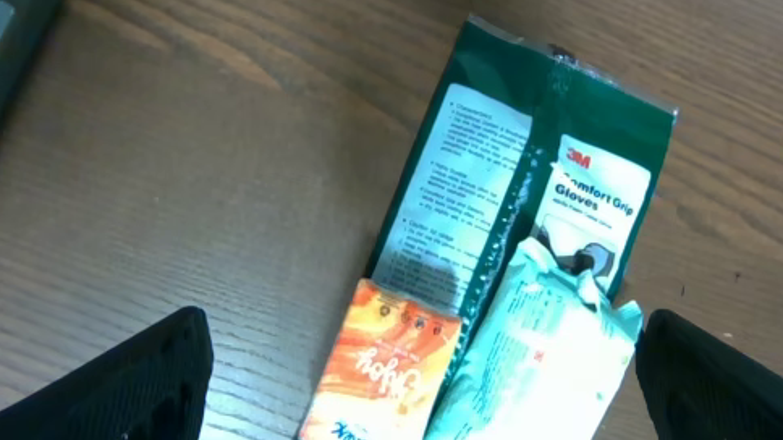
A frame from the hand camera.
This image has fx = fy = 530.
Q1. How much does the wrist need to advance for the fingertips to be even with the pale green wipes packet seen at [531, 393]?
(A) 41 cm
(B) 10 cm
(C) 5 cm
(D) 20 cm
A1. B

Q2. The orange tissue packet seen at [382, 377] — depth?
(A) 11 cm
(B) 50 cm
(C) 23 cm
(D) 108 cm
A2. C

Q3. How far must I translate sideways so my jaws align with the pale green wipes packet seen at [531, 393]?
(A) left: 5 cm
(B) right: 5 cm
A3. B

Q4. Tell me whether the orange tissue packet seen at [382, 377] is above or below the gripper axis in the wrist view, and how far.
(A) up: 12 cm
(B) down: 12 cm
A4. B

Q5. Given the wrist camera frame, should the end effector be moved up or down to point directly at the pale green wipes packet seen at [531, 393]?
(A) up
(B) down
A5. B

